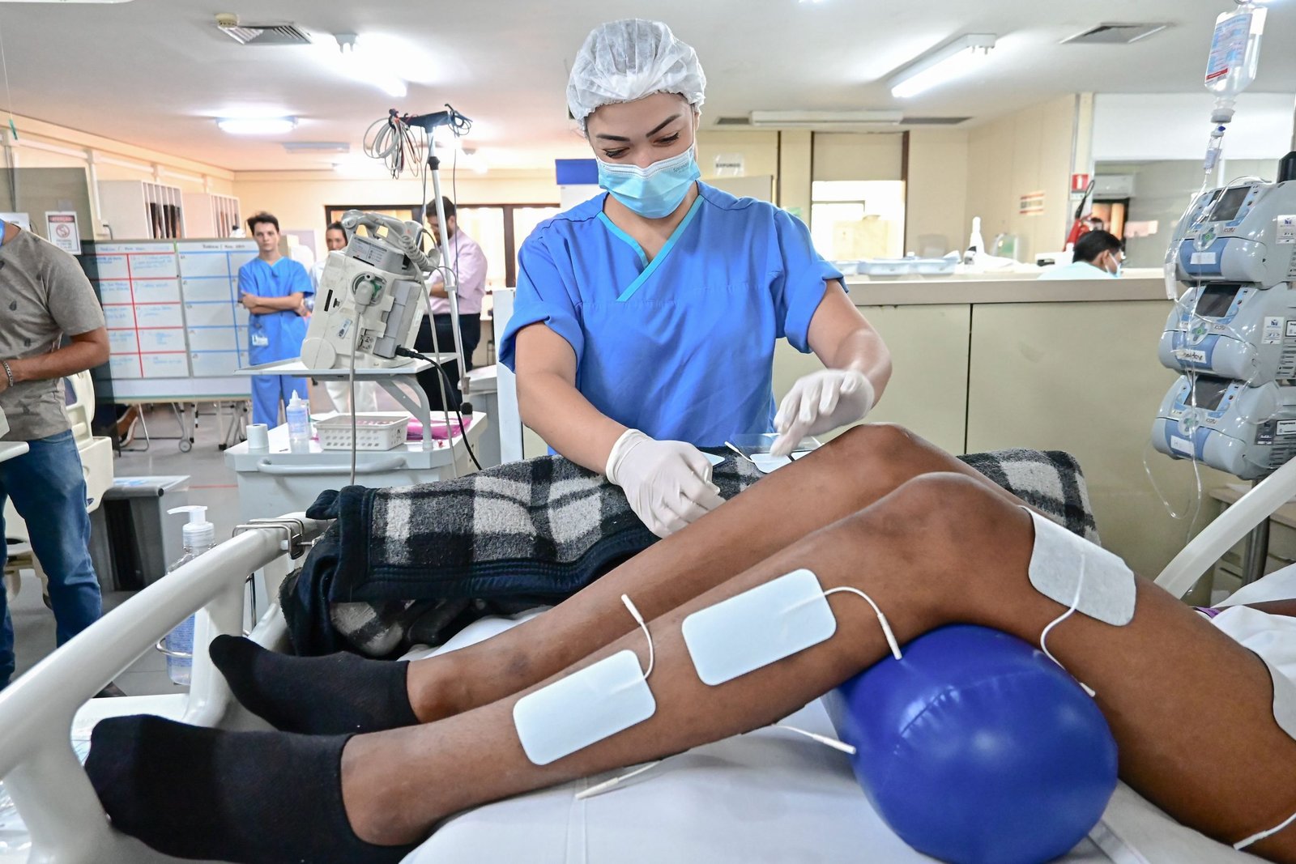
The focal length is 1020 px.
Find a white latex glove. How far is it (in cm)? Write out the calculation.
Location: (662, 481)
Endpoints: (613, 444), (709, 512)
Apparent size = sqrt((709 - 613)^2 + (512 - 444)^2) = 118 px
Physical size ≈ 10.5 cm
Depth = focal length * physical size / apparent size = 1020 * 10.5 / 118 = 90.8 cm
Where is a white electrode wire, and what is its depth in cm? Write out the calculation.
Location: (1062, 619)
Endpoints: (1062, 669), (1081, 559)
Apparent size = sqrt((1081 - 1062)^2 + (669 - 559)^2) = 112 px
Physical size ≈ 7.9 cm
Depth = focal length * physical size / apparent size = 1020 * 7.9 / 112 = 71.9 cm
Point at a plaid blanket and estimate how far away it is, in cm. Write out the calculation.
Location: (526, 542)
Endpoints: (287, 580), (1071, 464)
Apparent size = sqrt((1071 - 287)^2 + (580 - 464)^2) = 793 px
Physical size ≈ 77.4 cm
Depth = focal length * physical size / apparent size = 1020 * 77.4 / 793 = 99.6 cm
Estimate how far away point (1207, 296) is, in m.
1.326
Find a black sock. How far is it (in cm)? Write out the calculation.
Location: (315, 688)
Endpoints: (211, 660), (416, 717)
Apparent size = sqrt((416 - 211)^2 + (717 - 660)^2) = 213 px
Physical size ≈ 17.2 cm
Depth = focal length * physical size / apparent size = 1020 * 17.2 / 213 = 82.4 cm
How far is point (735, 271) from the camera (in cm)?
113.9
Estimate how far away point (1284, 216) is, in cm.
120.4
